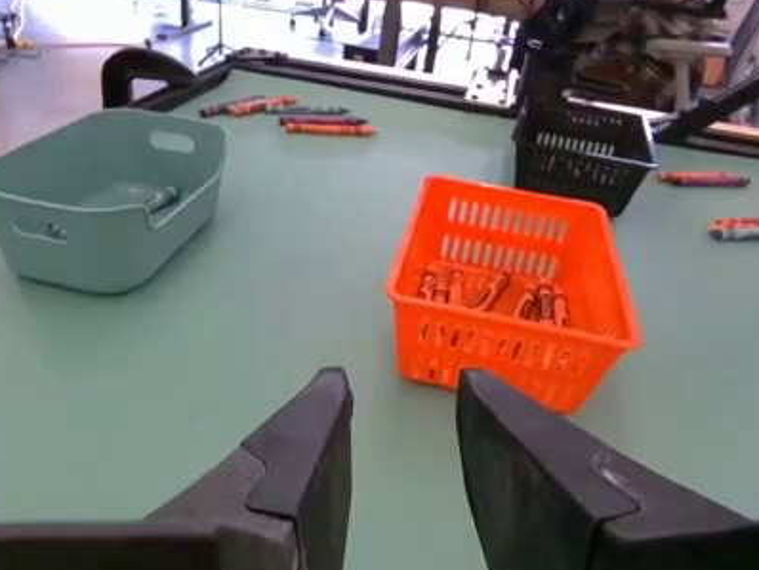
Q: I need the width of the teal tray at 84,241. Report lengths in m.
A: 0.170 m
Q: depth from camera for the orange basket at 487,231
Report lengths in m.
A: 0.425 m
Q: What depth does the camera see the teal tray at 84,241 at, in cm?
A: 34.8 cm
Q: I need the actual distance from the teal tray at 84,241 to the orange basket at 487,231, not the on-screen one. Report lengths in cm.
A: 25.6 cm
